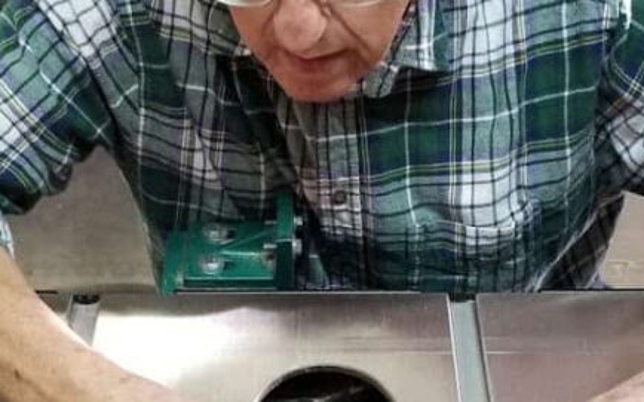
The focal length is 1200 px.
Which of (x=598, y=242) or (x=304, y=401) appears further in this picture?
(x=598, y=242)

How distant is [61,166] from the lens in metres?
1.26

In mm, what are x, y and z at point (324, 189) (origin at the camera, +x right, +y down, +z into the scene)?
(2, -12, 1247)

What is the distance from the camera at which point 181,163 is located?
1286mm

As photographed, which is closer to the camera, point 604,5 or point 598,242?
point 604,5

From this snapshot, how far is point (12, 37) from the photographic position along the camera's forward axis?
1.21 m

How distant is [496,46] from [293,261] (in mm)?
293

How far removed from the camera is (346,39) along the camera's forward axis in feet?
3.50

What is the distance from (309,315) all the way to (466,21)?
333 millimetres

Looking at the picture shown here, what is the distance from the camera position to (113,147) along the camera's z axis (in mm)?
1307

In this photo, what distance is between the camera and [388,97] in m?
1.20

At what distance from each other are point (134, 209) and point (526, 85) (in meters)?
1.57

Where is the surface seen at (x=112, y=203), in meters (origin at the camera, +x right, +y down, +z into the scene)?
(-0.47, 0.01, 2.68)

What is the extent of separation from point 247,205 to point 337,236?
0.11 m

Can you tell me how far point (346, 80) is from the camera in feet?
3.68

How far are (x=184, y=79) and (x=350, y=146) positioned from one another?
0.18 meters

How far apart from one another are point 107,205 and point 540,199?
1568 mm

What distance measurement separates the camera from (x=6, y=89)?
47.2 inches

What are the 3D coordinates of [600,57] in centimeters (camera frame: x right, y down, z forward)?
(28, -14, 120)

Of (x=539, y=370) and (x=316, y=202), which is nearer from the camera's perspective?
(x=539, y=370)

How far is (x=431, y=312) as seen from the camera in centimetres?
111
